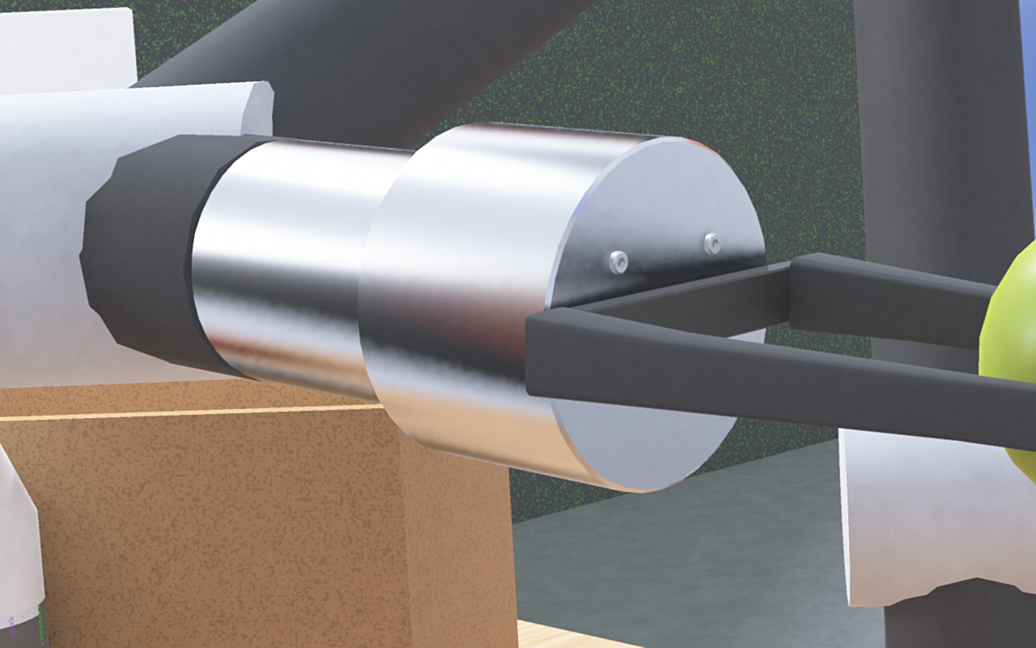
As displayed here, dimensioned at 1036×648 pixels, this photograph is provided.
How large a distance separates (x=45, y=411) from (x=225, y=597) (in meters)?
0.341

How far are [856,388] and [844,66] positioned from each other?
551.2 cm

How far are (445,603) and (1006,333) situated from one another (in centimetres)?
64.2

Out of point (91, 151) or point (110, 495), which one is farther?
point (110, 495)

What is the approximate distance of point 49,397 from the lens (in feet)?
4.213

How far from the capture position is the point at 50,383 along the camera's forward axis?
65.9 cm

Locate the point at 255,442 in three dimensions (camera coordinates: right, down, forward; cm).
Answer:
(-11.0, 5.0, 97.0)

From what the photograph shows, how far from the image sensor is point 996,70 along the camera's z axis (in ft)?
2.911

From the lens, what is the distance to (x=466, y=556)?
1.117 meters

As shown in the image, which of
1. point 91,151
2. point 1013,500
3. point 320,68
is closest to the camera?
point 91,151

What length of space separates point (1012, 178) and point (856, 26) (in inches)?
3.58

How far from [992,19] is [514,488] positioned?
4.271 m

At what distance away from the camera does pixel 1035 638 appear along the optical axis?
86.4 centimetres

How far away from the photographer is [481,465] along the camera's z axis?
1.174 m

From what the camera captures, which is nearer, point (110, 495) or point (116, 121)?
point (116, 121)

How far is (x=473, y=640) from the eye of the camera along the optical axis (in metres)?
1.129

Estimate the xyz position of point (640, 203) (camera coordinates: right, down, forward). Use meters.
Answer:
(0.027, -0.027, 0.519)

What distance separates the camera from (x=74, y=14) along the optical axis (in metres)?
3.003

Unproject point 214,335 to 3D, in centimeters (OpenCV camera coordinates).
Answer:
(-7.8, 0.3, 59.6)

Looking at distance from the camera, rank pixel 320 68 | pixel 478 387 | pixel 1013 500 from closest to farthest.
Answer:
pixel 478 387 → pixel 320 68 → pixel 1013 500

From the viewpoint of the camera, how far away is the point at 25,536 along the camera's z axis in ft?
3.085

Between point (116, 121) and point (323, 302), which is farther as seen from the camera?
point (116, 121)

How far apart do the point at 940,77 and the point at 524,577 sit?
12.492 ft
